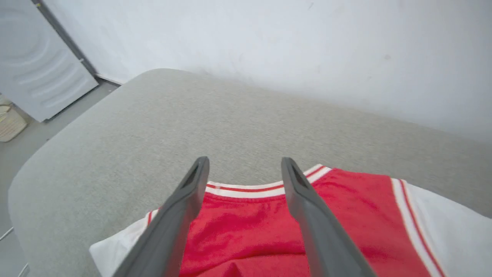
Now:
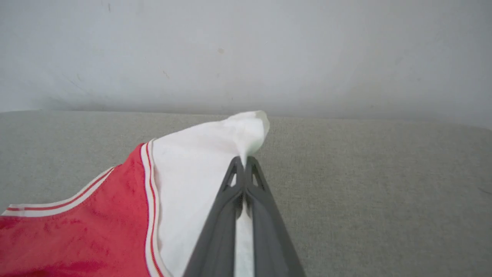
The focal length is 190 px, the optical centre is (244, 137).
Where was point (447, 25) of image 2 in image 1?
out of view
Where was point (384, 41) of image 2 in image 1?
out of view
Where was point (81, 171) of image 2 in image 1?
[237, 116]
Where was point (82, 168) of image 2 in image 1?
[238, 114]
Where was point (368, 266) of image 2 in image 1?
out of view
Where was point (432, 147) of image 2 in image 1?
out of view
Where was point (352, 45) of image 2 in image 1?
out of view
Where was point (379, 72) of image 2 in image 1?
out of view
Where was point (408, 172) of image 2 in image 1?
out of view
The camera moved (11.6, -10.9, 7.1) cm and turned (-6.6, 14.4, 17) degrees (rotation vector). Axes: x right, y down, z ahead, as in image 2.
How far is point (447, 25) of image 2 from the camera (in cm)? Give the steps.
Same point in image 1: out of view, so can't triangulate
Depth by eye ≈ 22.0 cm
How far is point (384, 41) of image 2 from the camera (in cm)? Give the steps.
Same point in image 1: out of view, so can't triangulate
Depth by eye ≈ 25.4 cm
